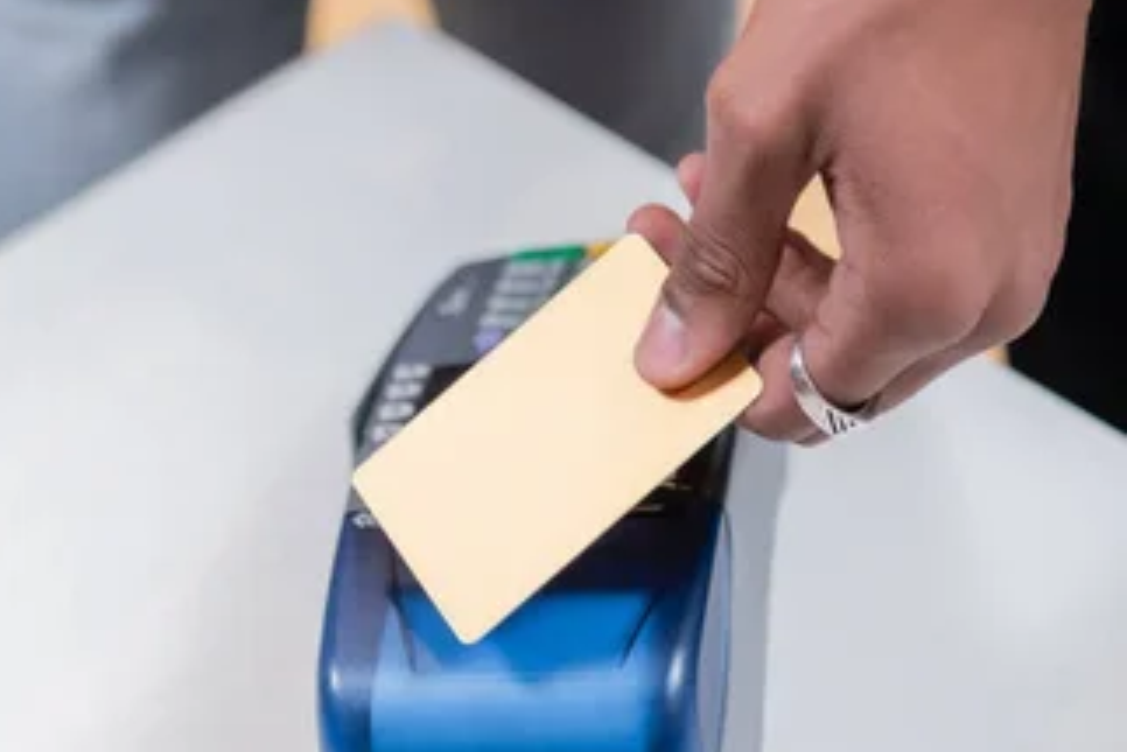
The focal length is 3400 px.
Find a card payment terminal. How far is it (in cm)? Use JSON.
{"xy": [551, 701], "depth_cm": 76.0}
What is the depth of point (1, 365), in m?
0.97
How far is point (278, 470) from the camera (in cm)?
93.0
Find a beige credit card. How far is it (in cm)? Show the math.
Position in the image: (540, 445)
Edges: (414, 575), (663, 281)
Apparent size = √((663 − 414)² + (575 − 281)²) = 385 px
Actual size ≈ 8.8 cm
Distance from the camera = focal length × actual size ÷ apparent size = 3400 × 8.8 ÷ 385 = 77.7 cm
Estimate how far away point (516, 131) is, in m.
1.03
